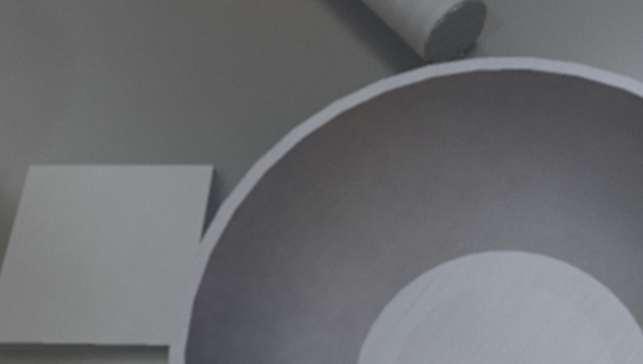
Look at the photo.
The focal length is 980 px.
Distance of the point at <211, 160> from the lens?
0.257 meters.
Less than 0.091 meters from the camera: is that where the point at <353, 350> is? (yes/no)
No.
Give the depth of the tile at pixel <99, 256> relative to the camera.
0.243 meters.
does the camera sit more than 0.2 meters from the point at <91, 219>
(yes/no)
Yes.
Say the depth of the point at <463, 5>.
0.244 meters.
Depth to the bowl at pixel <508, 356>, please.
0.212 meters.
